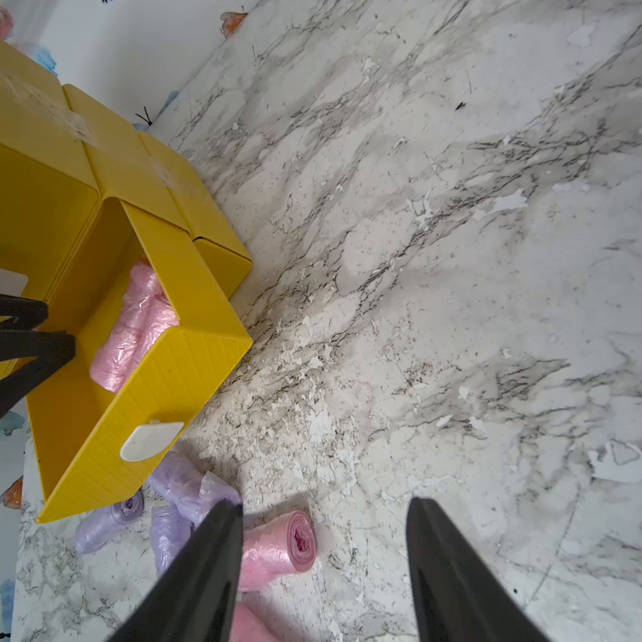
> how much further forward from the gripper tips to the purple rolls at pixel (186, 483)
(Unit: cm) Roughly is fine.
roughly 17 cm
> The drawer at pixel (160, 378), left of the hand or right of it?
left
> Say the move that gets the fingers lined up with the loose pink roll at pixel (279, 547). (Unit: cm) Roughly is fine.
left 3 cm / down 16 cm
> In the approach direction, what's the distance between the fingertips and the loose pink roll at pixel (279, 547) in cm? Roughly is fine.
roughly 10 cm
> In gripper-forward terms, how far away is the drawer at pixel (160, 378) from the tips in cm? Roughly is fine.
roughly 12 cm
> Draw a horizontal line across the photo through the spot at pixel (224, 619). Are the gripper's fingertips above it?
yes
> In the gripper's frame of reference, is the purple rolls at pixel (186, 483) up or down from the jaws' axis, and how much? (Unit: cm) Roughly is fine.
down 18 cm
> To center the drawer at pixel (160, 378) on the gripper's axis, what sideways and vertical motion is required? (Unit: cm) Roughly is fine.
left 10 cm / down 4 cm
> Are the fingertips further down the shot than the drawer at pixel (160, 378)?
yes
